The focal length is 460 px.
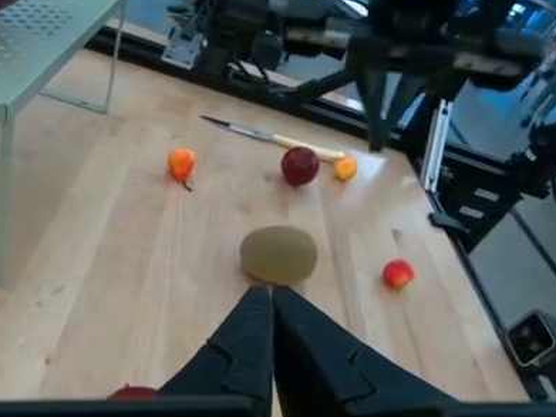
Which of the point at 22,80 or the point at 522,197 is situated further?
the point at 522,197

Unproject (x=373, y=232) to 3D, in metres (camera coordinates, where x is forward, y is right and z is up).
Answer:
(0.582, 0.115, -0.030)

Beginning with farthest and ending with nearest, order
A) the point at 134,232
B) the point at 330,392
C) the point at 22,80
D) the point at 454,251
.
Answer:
the point at 454,251 → the point at 134,232 → the point at 22,80 → the point at 330,392

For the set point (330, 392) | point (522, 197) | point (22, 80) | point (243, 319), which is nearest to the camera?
point (330, 392)

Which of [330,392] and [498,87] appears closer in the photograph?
[330,392]

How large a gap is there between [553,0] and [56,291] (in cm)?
506.3

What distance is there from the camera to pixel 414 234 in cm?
62.1

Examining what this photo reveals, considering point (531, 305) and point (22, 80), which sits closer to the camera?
point (22, 80)

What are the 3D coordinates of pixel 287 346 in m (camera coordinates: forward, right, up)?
(0.084, 0.002, -0.025)

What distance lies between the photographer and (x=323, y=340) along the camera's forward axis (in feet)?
0.253

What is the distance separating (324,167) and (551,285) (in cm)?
241.8

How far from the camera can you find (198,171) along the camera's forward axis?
54.2 centimetres

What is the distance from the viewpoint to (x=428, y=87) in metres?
0.365

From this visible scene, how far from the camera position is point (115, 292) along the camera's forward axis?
359mm

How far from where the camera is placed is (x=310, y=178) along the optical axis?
23.28 inches

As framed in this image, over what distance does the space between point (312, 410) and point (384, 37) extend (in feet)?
1.040

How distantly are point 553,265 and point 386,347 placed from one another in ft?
9.072

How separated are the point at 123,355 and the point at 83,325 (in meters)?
0.038

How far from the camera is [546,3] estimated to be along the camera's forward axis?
14.339 ft

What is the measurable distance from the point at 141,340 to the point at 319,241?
248 millimetres

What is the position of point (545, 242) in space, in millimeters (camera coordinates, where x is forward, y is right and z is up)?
(2993, 1616, -212)

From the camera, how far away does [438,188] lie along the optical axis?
871mm

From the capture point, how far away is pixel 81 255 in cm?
37.5
